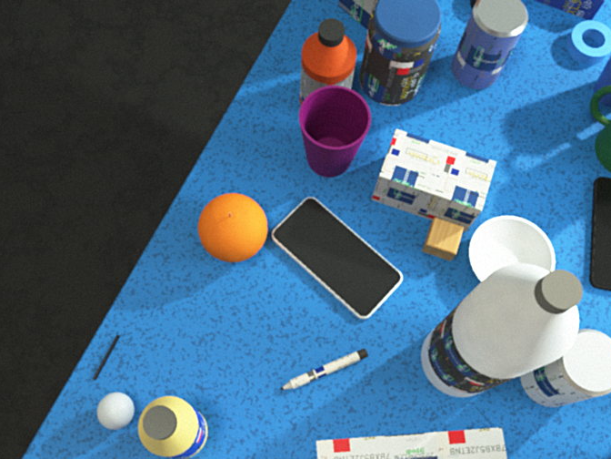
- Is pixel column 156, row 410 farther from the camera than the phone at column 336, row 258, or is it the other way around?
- the phone at column 336, row 258
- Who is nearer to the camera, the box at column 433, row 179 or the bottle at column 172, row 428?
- the bottle
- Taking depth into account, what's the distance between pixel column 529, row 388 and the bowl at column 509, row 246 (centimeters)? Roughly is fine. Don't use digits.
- seventeen centimetres
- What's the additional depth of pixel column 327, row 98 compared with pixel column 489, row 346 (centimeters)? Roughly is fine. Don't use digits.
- twenty-five centimetres
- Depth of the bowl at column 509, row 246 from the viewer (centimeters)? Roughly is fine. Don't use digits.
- eighty-four centimetres
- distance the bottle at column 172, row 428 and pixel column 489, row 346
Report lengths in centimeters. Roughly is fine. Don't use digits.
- twenty-nine centimetres
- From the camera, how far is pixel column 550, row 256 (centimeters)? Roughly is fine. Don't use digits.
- eighty-two centimetres
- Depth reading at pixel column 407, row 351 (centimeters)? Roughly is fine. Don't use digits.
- seventy-nine centimetres
